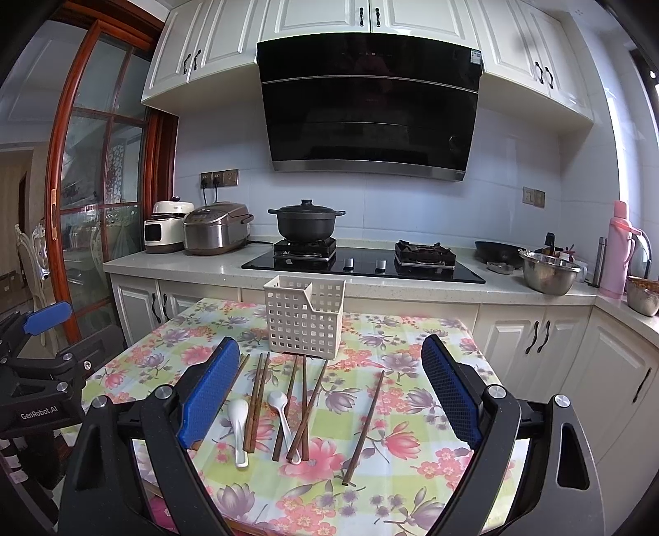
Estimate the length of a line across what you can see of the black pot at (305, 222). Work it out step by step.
Physical size ≈ 25.8 cm
Edges: (277, 225), (344, 214)
Size in pixels = sqrt((344 - 277)^2 + (225 - 214)^2) = 68 px
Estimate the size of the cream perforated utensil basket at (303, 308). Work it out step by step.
Physical size ≈ 16.0 cm
Edges: (299, 354), (305, 277)
Size in pixels = sqrt((305 - 299)^2 + (354 - 277)^2) = 77 px
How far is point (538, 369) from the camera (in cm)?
69.2
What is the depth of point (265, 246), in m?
1.178
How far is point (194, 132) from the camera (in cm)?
120.2
